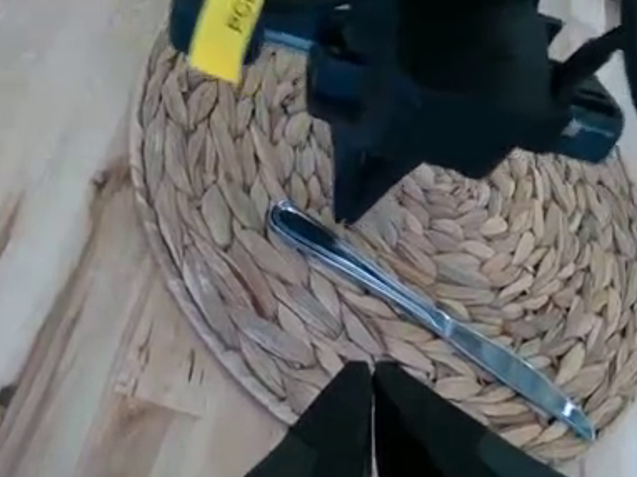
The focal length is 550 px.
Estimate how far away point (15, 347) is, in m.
0.210
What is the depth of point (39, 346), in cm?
21.3
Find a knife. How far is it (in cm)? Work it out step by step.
Position in the image: (422, 316)
Edge pixels: (271, 210), (594, 426)
Span in the image = sqrt((594 - 271)^2 + (426 - 210)^2) = 389 px
Actual span: about 22.0 cm
Depth = focal length * actual span / span in the image = 550 * 22.0 / 389 = 31.1 cm
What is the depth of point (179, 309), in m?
0.240
